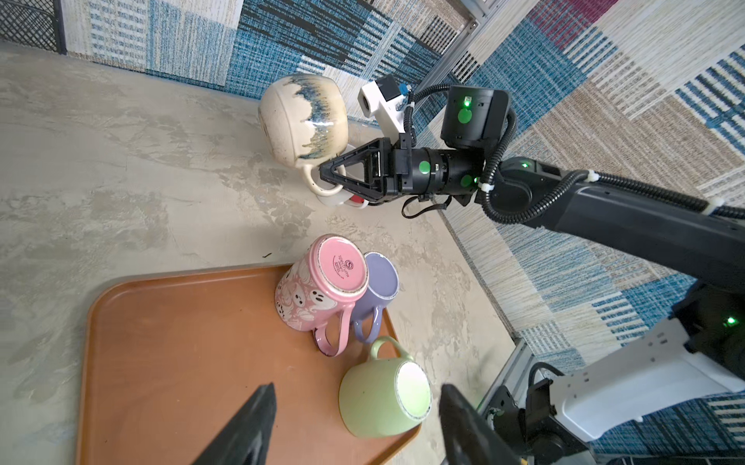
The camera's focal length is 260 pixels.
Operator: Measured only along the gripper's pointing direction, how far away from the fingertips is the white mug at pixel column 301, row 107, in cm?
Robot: Looks like 24.0 centimeters.
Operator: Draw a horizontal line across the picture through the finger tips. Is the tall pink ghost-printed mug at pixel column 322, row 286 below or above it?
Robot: In the picture, the tall pink ghost-printed mug at pixel column 322, row 286 is above the finger tips.
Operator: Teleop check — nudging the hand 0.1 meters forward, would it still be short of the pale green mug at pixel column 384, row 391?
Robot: yes
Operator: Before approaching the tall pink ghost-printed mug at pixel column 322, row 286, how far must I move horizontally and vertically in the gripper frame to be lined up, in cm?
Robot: Go 3.7 centimeters left and 9.9 centimeters down.
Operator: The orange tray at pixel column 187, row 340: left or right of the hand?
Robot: Easy: left.
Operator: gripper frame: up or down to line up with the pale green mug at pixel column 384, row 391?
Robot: It's down in the gripper's frame.
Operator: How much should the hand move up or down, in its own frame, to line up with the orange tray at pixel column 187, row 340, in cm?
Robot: The gripper should go 15.1 centimeters down.
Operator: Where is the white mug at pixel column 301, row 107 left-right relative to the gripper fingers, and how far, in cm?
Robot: 5.6 centimeters left, more or less.
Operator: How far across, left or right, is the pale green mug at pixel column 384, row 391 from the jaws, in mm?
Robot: 33 millimeters right.
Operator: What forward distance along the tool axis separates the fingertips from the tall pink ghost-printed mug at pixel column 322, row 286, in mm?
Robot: 169 millimeters forward.
